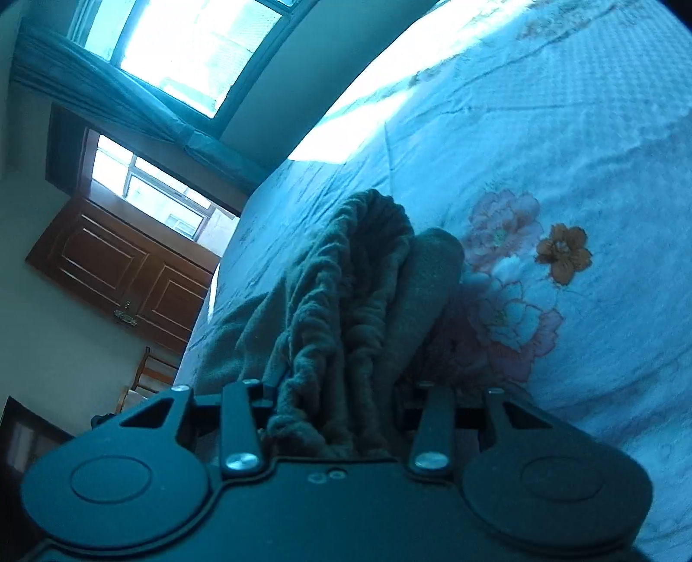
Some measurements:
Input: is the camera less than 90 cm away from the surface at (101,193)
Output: No
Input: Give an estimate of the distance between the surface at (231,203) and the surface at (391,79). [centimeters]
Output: Around 163.3 cm
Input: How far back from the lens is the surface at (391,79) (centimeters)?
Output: Around 54.4 cm
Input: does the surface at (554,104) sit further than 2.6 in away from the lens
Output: Yes
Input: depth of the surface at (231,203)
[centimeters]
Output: Around 195.5 cm
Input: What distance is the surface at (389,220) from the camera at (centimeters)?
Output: Around 14.4 cm
